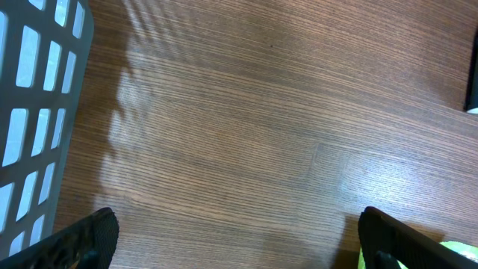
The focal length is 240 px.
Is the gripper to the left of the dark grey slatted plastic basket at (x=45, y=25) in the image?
No.

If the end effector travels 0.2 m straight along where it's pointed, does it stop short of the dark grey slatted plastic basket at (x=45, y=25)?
No.

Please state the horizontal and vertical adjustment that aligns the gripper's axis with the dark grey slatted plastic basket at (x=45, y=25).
0.109 m left / 0.068 m up.

